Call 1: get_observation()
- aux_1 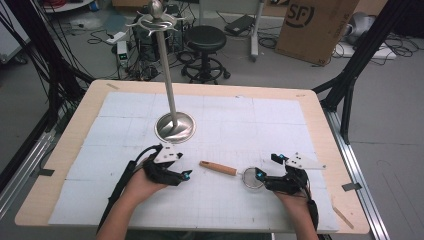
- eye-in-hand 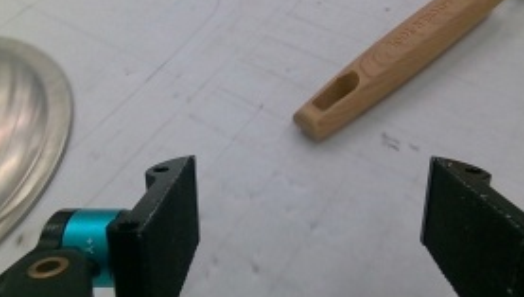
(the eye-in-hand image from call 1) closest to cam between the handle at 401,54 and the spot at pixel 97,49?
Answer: The handle at 401,54.
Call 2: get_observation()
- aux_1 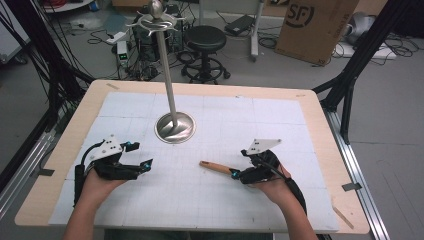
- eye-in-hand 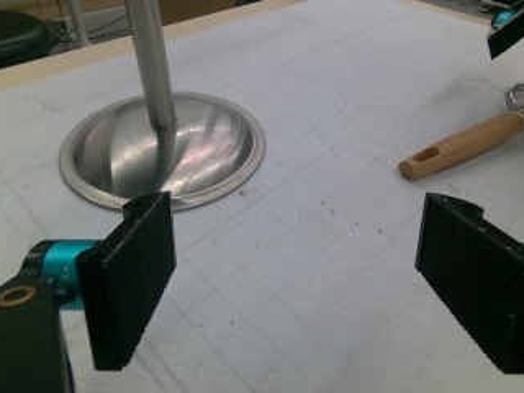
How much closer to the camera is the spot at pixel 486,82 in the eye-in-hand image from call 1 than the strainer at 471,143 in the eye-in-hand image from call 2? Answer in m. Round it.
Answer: 0.08 m.
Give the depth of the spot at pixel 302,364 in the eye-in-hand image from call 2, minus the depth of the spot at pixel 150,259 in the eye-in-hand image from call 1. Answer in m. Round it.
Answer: 0.09 m.
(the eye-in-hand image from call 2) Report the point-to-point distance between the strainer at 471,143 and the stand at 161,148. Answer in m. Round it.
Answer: Approximately 0.23 m.
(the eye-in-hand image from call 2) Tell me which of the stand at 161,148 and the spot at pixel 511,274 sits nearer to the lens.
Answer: The spot at pixel 511,274.
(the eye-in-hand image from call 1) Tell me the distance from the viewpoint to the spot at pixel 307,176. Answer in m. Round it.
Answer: Approximately 0.16 m.
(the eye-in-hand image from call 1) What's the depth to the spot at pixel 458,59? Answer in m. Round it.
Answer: Approximately 0.19 m.
